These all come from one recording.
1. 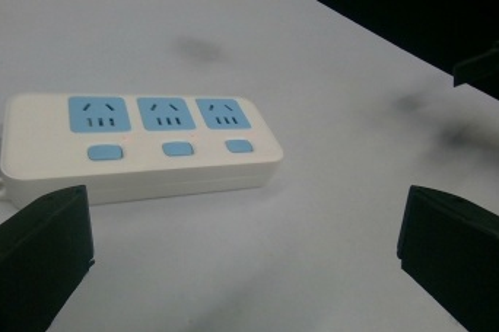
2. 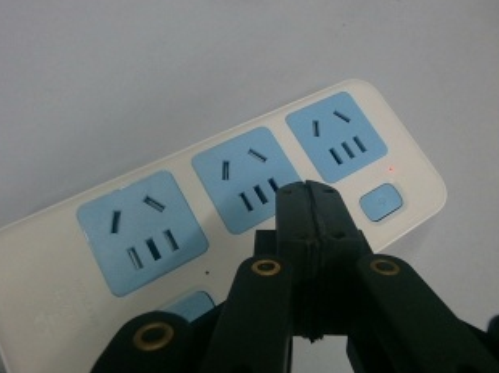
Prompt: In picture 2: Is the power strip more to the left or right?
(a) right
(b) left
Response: b

